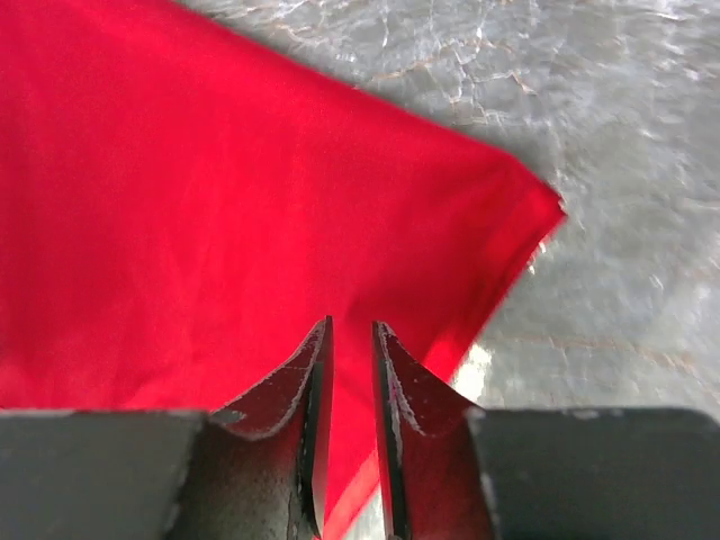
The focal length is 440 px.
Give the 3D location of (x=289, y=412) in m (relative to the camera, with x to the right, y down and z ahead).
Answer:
(-0.012, 0.025, 0.077)

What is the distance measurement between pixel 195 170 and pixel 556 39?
0.127 metres

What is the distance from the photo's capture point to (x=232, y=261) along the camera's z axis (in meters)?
0.174

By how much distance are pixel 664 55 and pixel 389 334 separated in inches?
4.17

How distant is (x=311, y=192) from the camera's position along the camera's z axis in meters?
0.155

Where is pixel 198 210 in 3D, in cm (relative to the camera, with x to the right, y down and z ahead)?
(-6.2, -2.3, 17.1)

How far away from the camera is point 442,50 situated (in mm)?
129

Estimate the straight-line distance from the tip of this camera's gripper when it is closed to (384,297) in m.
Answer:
0.019

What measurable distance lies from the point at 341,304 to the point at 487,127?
79 millimetres

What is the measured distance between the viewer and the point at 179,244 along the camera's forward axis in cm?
17.9

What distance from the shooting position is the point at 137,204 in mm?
178

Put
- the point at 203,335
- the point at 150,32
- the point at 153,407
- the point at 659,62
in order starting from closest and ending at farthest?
1. the point at 659,62
2. the point at 150,32
3. the point at 203,335
4. the point at 153,407

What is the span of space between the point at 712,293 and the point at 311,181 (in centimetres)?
13.0

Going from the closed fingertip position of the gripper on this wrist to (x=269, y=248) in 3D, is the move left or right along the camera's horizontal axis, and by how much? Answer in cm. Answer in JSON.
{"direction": "left", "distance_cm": 3.2}

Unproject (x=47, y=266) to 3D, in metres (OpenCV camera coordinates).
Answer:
(-0.145, -0.002, 0.203)

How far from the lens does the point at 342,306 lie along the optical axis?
16.5 cm

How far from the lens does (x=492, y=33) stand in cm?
12.5

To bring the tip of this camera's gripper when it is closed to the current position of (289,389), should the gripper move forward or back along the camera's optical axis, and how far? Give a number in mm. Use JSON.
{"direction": "back", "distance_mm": 59}

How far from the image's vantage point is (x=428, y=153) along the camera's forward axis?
0.453ft

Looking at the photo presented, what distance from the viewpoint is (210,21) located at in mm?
145

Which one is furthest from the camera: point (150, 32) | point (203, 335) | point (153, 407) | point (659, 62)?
point (153, 407)

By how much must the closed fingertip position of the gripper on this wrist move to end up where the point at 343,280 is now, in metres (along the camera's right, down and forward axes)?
(-0.003, -0.017, 0.013)

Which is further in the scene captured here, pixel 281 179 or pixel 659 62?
pixel 281 179

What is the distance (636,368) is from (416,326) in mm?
73

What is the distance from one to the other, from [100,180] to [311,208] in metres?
0.092

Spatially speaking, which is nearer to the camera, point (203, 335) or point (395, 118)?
point (395, 118)

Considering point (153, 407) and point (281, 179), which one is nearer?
point (281, 179)
